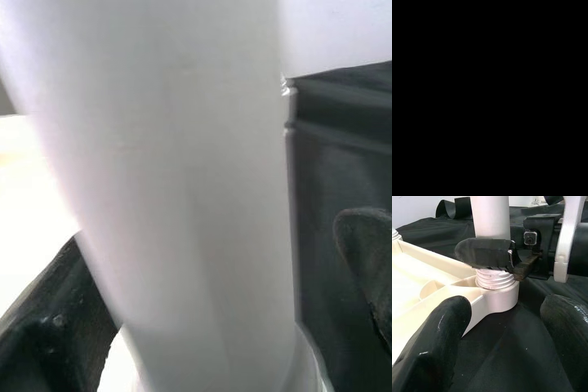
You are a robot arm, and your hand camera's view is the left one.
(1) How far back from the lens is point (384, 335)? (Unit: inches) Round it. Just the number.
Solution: 3
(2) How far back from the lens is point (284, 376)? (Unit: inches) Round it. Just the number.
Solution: 3
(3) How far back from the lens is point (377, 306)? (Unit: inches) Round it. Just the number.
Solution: 3
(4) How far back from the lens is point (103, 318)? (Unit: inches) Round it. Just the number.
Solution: 3
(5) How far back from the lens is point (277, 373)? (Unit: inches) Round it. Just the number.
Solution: 3
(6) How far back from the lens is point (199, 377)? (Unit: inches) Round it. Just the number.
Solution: 3
